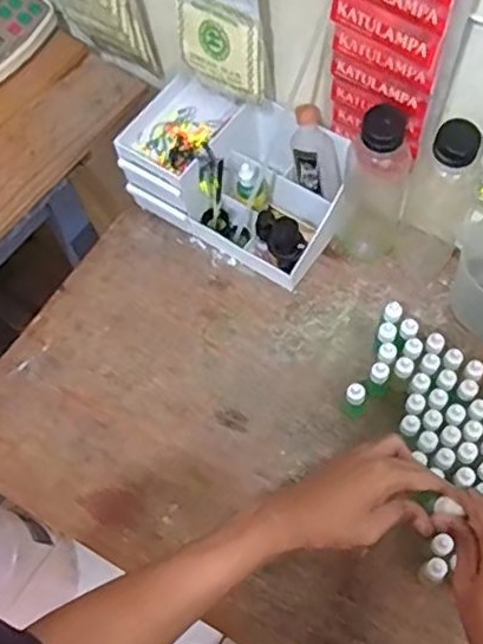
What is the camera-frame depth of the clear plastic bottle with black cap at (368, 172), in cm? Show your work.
Edges: (390, 104), (361, 259)
Physical size parallel to the image plane ≈ 16.2 cm
Size in the image = √((390 − 361)² + (259 − 104)²) = 158 px
Focal length ≈ 680 px
Depth = focal length × physical size / size in the image = 680 × 16.2 / 158 = 69.7 cm
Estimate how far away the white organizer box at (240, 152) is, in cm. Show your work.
Edges: (128, 122), (336, 227)
Physical size parallel to the image plane ≈ 25.8 cm
Size in the image = √((336 − 128)² + (227 − 122)²) = 233 px
Depth = focal length × physical size / size in the image = 680 × 25.8 / 233 = 75.3 cm
